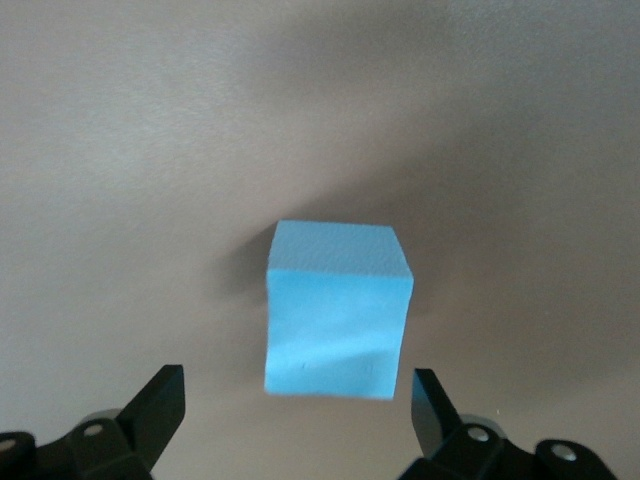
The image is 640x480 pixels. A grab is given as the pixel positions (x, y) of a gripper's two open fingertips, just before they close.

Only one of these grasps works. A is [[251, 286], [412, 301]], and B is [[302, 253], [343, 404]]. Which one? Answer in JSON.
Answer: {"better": "A", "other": "finger_hits_object"}

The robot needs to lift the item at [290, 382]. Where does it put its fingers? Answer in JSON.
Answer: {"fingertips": [[250, 296], [413, 304]]}

